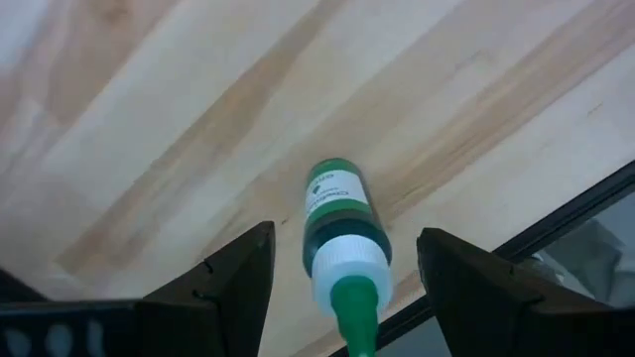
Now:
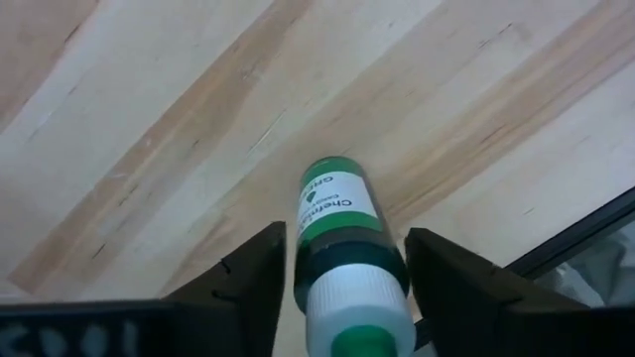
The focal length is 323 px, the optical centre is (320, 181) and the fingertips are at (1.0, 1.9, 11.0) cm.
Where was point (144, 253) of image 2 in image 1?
[172, 239]
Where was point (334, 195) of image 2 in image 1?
[335, 188]
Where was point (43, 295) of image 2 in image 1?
[82, 276]
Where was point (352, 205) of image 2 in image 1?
[349, 195]
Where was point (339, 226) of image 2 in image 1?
[338, 209]
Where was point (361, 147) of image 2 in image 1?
[359, 150]
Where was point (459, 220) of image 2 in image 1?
[443, 213]
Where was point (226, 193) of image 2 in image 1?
[244, 188]
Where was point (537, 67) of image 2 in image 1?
[503, 86]
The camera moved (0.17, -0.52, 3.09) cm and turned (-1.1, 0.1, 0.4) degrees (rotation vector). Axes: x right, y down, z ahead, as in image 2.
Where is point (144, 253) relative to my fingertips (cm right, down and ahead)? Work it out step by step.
Same point in image 1: (172, 239)
Lens distortion: small
Corrected for the turn = (172, 239) rotated by (1.1, -0.1, -0.4) degrees = (172, 234)
Shift in x = 172 - 144 = 28 px
Pixels from centre = 172 - 320 = -148 px
Depth = (focal length * move right - pixels from centre * move ahead) / shift = (323 * 0.17 - (-148) * 3.09) / 28 = (54.91 - (-457.32)) / 28 = 512.23 / 28 = 18.3 cm
Right of the camera = (x - centre x) * depth / focal length = (144 - 320) * 18.3 / 323 = -10.0 cm
Down from the camera = (y - centre y) * depth / focal length = (253 - 181) * 18.3 / 323 = 4.1 cm
Offset = (right, down, depth) - fingertips = (-10.0, 4.1, 18.3) - (1.0, 1.9, 11.0) = (-11.0, 2.2, 7.3) cm
Would the fingertips close on that exact spot? no
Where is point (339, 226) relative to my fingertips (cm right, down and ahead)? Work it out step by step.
Same point in image 1: (338, 209)
Lens distortion: small
Corrected for the turn = (338, 209) rotated by (1.1, -0.1, -0.4) degrees = (338, 203)
Shift in y = 203 - 226 = -23 px
Pixels from centre = 203 - 181 = 22 px
Depth = (focal length * move down - pixels from centre * move ahead) / shift = (323 * (-0.52) - 22 * 3.09) / (-23) = (-167.96 - 67.98) / (-23) = -235.94 / (-23) = 10.3 cm
Right of the camera = (x - centre x) * depth / focal length = (339 - 320) * 10.3 / 323 = 0.6 cm
Down from the camera = (y - centre y) * depth / focal length = (226 - 181) * 10.3 / 323 = 1.4 cm
Offset = (right, down, depth) - fingertips = (0.6, 1.4, 10.3) - (1.0, 1.9, 11.0) = (-0.4, -0.5, -0.7) cm
Would the fingertips close on that exact spot? yes
